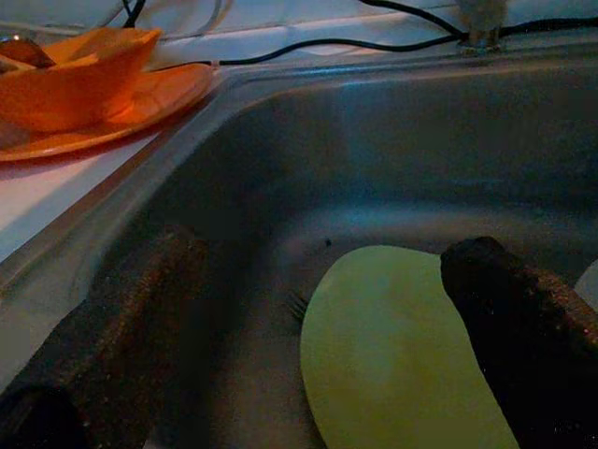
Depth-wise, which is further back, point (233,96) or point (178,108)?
point (233,96)
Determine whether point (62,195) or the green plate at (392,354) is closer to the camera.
point (62,195)
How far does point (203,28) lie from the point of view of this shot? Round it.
about 45 cm
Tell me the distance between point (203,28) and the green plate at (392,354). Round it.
about 41 cm
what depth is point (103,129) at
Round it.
about 31 cm
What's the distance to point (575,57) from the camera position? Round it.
about 33 cm
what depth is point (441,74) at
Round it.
about 35 cm
